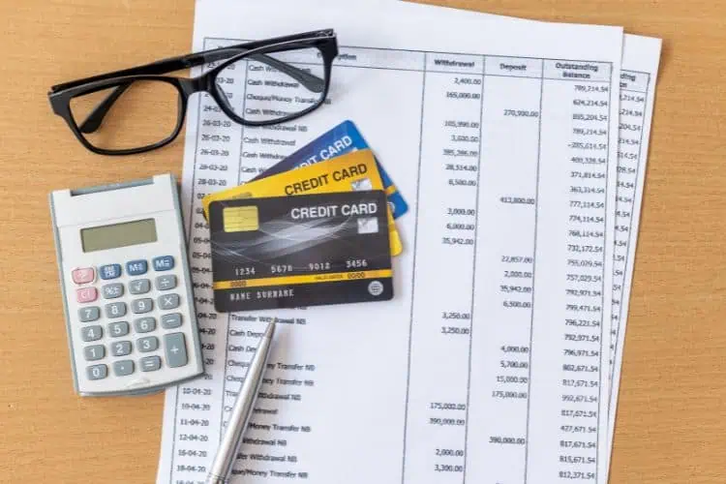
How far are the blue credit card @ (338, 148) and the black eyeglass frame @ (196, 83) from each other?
About 7.3 cm, straight-line.
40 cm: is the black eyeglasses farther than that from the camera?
Yes.
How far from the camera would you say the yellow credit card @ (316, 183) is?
That's 53.0 cm.
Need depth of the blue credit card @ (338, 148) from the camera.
Maybe 53.4 cm.
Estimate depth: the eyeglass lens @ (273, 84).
I'd say 53.7 cm.
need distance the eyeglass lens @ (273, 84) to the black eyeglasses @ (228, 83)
Estimated: 2.1 cm.
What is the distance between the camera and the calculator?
Approximately 51.6 cm.
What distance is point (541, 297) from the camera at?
The camera is 53.4 cm from point (541, 297).
